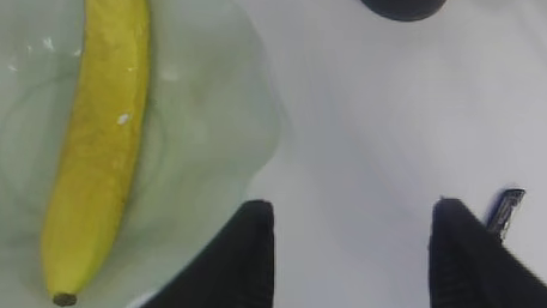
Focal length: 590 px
Relative to my fingers, the banana is on my left.
In the gripper's forward direction, the gap from the tips to the banana measures 0.190 m.
The distance from the fingertips to the pale green plate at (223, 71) is 0.251 m.
